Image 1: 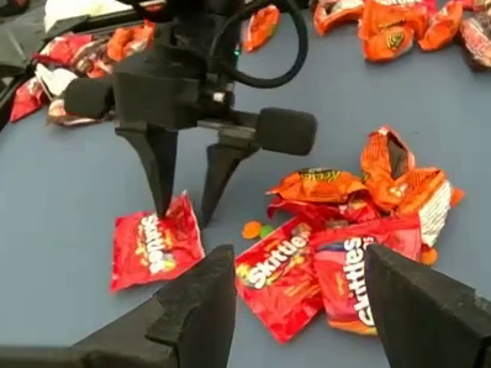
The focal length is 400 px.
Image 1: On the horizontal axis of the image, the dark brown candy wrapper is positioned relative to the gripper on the right.
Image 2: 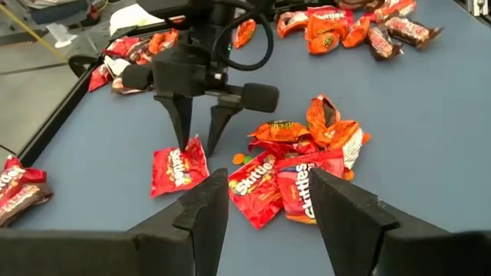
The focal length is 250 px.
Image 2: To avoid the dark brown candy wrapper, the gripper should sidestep left.
